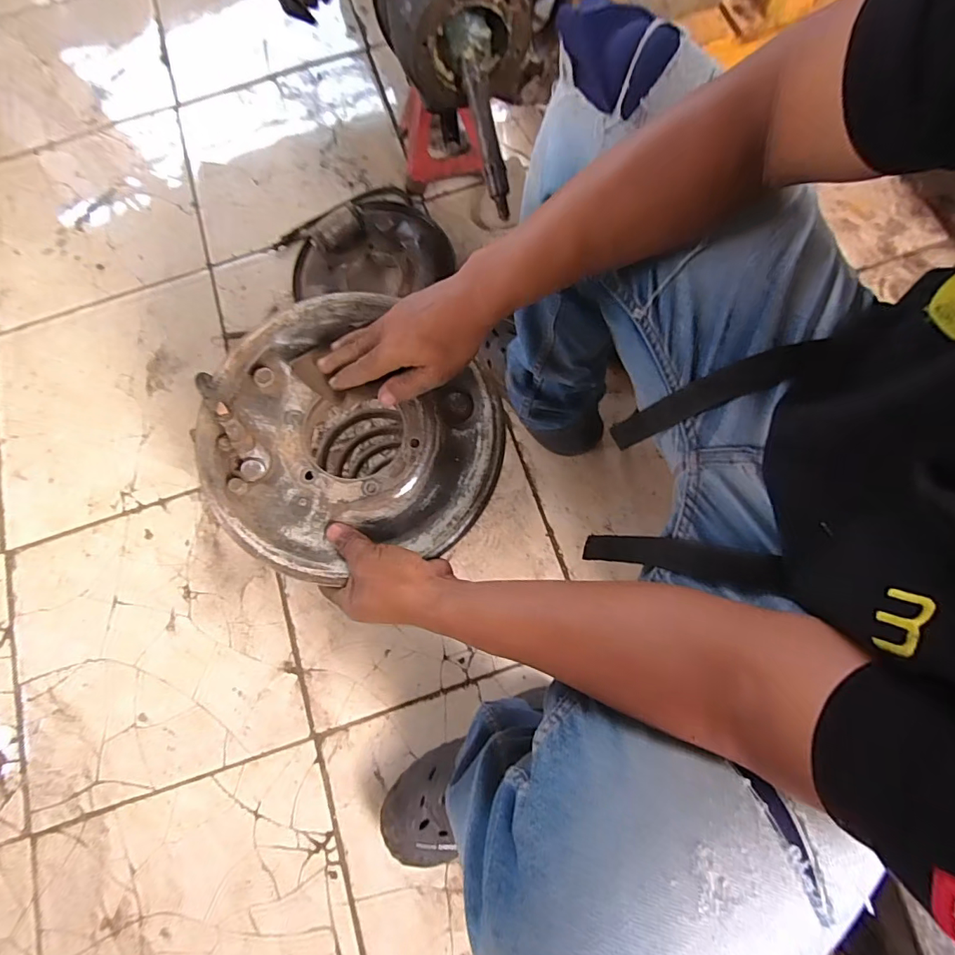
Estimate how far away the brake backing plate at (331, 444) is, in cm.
43.3
